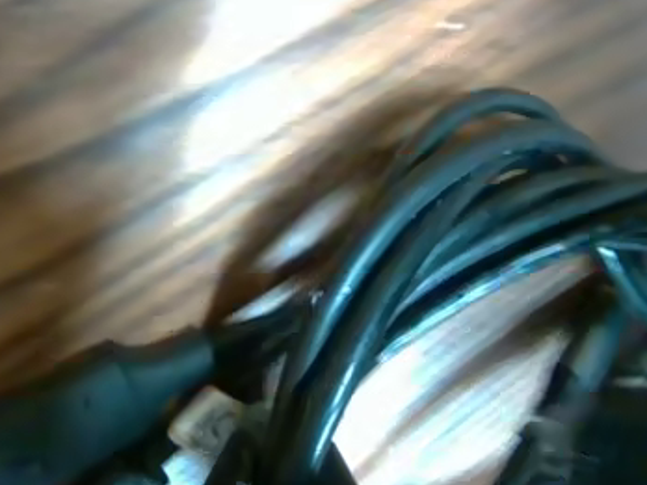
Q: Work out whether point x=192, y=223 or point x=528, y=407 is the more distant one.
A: point x=528, y=407
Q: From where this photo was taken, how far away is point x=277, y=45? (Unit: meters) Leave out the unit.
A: 0.082
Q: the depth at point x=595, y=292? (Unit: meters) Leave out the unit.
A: 0.128
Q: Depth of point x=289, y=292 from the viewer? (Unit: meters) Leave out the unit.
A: 0.097
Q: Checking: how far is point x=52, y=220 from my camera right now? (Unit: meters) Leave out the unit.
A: 0.077
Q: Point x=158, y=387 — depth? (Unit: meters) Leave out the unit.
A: 0.086
